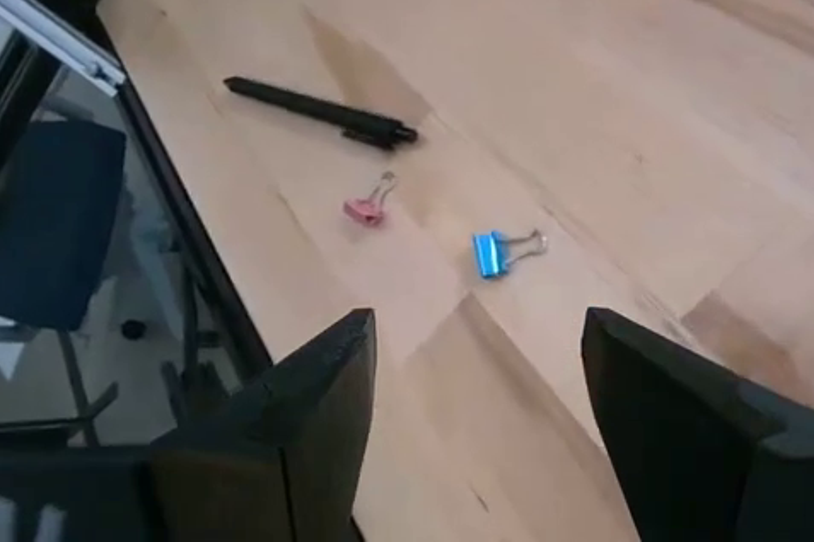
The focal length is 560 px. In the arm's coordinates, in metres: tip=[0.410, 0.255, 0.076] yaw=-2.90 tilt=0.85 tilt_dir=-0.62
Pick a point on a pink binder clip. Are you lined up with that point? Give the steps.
Pink binder clip: at (364, 210)
Going straight down, the gripper lands at: (619, 347)
Offset right in the picture ≈ -0.100 m
Offset up in the picture ≈ 0.060 m
Picture right, in the arm's axes = (cos(yaw), sin(yaw)) = (cos(-2.90), sin(-2.90)) = (-0.971, -0.239)
Picture up, in the arm's axes = (-sin(yaw), cos(yaw)) = (0.239, -0.971)
Move = offset right × picture right + offset up × picture up = -0.100 × (-0.971, -0.239) + 0.060 × (0.239, -0.971) = (0.111, -0.034) m
Target = tip + move = (0.410, 0.255) + (0.111, -0.034) = (0.521, 0.221) m
Length of the move = √(0.111² + (-0.034)²) = 0.116 m
Lined up (within 0.02 m)? 0.116 ≥ 0.02, so no
